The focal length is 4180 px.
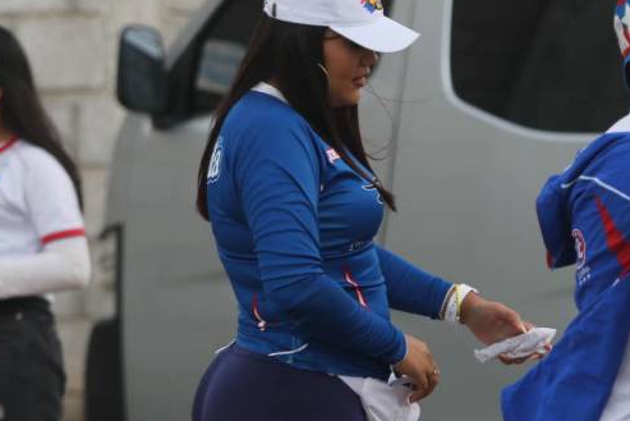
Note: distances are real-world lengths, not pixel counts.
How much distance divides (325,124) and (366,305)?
33 cm

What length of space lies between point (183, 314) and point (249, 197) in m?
6.21

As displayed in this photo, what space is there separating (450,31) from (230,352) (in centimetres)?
477

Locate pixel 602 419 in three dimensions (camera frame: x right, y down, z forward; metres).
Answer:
(0.46, 0.33, 6.62)

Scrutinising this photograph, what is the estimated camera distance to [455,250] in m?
11.6

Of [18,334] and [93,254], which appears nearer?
[18,334]

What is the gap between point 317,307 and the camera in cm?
657

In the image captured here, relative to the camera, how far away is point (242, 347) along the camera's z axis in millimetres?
6994

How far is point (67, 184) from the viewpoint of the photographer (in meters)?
10.5

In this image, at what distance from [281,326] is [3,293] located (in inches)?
135

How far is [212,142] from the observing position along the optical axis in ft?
23.0

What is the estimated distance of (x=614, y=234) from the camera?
6490 millimetres

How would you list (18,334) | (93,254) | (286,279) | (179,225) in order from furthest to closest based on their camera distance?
(93,254)
(179,225)
(18,334)
(286,279)

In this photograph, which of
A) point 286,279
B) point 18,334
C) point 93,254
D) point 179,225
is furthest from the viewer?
point 93,254

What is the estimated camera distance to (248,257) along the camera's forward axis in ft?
22.6

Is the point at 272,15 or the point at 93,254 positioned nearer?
the point at 272,15

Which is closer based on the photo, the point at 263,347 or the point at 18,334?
the point at 263,347

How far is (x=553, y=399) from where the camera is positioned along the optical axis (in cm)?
668

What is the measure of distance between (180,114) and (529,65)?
188 cm

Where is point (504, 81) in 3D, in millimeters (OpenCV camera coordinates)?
(523, -357, 11543)

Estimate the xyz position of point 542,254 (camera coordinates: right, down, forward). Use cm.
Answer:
(61, 12, 1128)

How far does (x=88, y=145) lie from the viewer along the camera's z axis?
16.8 metres

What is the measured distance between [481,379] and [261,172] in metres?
5.10
